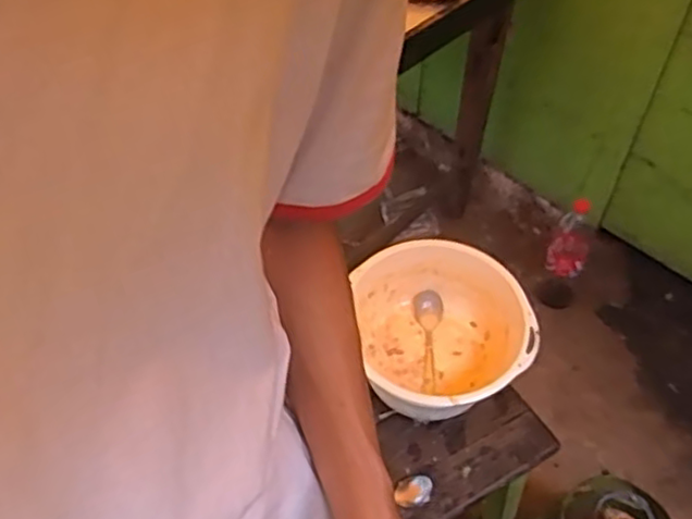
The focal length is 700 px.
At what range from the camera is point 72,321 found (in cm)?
24.9

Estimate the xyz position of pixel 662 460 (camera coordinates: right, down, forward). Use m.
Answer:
(0.668, 0.426, 1.494)

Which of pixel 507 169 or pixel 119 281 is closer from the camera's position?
pixel 119 281

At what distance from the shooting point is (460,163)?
1.648m

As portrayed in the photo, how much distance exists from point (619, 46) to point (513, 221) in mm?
576

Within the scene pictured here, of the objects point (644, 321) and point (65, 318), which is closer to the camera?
point (65, 318)

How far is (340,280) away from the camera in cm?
46.5

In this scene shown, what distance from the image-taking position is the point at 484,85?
5.012ft

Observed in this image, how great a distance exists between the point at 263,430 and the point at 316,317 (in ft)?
0.297

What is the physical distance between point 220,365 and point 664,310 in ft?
4.883

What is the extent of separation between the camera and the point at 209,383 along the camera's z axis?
0.340 metres

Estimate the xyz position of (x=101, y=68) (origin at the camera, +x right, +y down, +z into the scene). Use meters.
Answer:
(-0.071, -0.056, 0.204)

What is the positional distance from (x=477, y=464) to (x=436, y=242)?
0.315m

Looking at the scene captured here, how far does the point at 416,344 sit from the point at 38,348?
0.791 meters

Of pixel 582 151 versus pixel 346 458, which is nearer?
pixel 346 458

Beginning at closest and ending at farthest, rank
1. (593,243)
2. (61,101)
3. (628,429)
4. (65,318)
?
(61,101) → (65,318) → (628,429) → (593,243)

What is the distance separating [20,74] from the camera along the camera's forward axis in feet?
0.622

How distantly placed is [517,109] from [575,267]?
0.398 meters

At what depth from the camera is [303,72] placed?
27.8 cm

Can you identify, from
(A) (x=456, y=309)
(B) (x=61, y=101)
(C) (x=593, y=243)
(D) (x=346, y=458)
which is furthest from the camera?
(C) (x=593, y=243)

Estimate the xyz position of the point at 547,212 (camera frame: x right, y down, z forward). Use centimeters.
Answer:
(50.8, -11.7, 178.8)

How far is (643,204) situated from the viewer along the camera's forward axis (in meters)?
1.582

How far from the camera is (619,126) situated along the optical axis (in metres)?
1.498
